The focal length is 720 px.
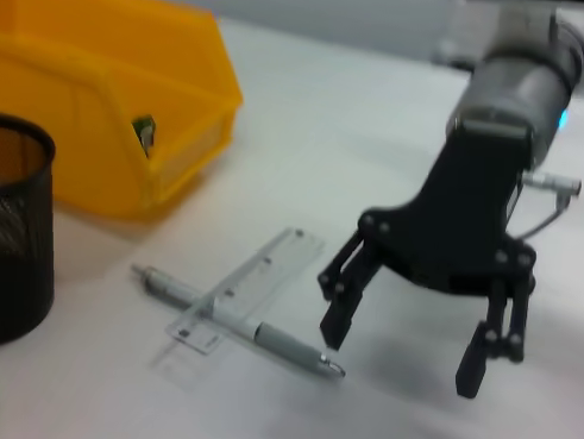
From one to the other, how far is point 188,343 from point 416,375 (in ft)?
0.439

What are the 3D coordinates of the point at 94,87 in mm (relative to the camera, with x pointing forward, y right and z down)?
(436, -121, -81)

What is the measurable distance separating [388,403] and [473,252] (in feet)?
0.352

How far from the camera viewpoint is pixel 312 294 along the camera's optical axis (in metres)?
0.476

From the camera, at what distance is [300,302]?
1.534ft

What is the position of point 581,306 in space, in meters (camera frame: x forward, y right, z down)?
(0.513, 0.196, 0.059)

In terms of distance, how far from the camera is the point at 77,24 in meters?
0.572

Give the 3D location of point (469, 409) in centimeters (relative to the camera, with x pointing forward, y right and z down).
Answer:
(41.7, 9.8, 10.6)

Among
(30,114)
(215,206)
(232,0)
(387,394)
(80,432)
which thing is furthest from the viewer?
(232,0)

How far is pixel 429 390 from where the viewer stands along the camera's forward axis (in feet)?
1.389

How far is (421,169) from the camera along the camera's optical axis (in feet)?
2.097

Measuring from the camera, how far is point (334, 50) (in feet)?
2.790

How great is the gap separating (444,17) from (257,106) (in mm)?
372

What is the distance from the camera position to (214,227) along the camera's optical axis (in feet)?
1.703

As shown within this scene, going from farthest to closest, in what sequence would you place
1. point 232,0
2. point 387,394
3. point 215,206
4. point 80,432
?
point 232,0
point 215,206
point 387,394
point 80,432

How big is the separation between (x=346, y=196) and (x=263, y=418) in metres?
0.239

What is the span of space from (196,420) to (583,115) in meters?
0.588

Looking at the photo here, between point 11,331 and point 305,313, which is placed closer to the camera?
point 11,331

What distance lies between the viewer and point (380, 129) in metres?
0.695

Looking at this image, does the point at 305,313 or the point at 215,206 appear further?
the point at 215,206

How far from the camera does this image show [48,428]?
1.175 ft

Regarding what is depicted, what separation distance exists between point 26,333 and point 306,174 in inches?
10.82

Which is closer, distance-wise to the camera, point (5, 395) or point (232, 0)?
point (5, 395)
